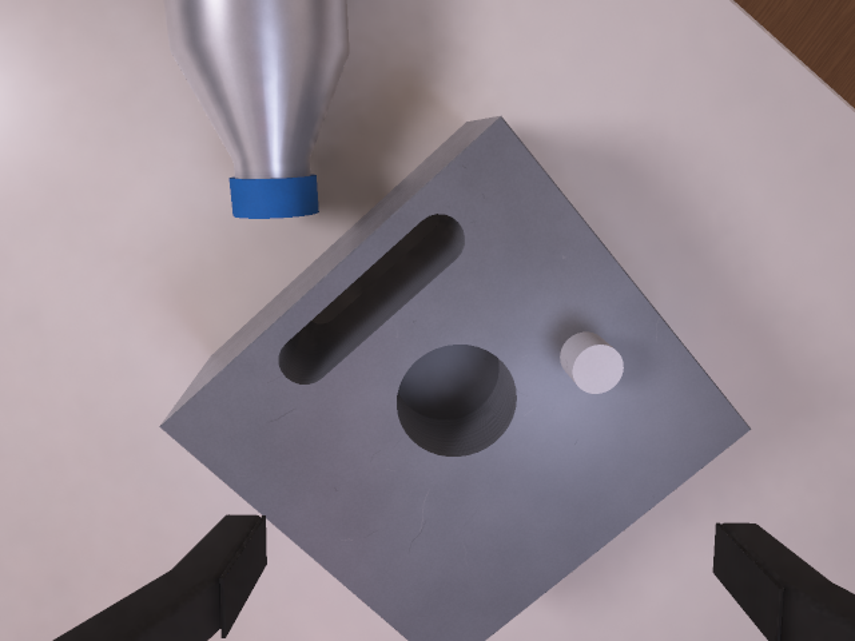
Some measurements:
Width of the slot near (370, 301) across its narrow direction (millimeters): 16
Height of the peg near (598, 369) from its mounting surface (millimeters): 14
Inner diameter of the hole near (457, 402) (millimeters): 40
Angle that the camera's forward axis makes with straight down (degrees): 16
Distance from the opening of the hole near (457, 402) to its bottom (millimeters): 30
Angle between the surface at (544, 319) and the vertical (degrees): 90
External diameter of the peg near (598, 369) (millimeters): 16
